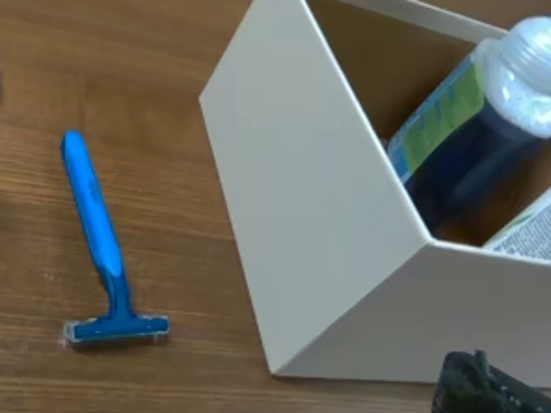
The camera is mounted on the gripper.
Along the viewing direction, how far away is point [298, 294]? 259 mm
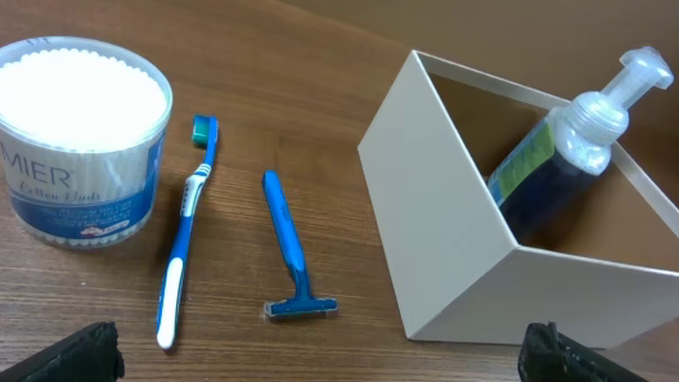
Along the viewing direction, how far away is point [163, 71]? 353 mm
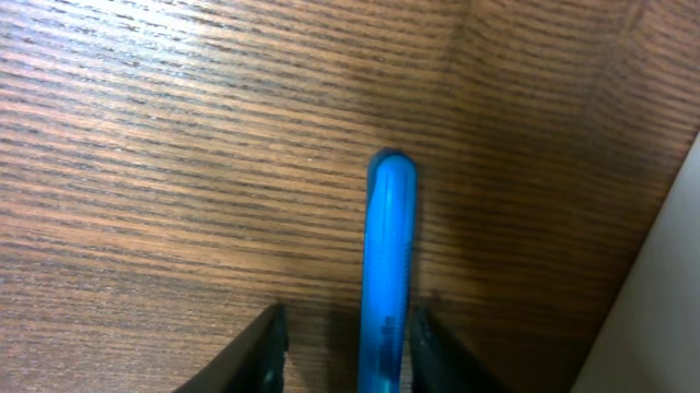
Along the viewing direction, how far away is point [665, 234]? 96 mm
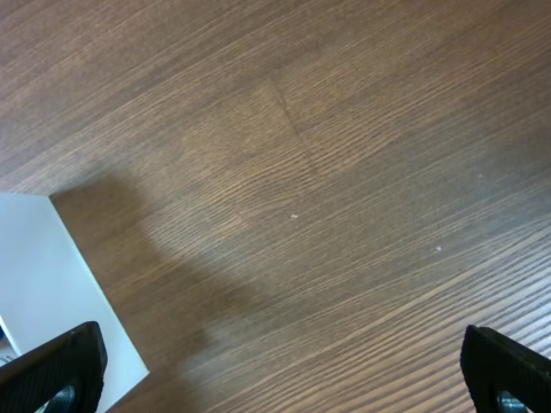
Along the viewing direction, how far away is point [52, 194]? 346 mm
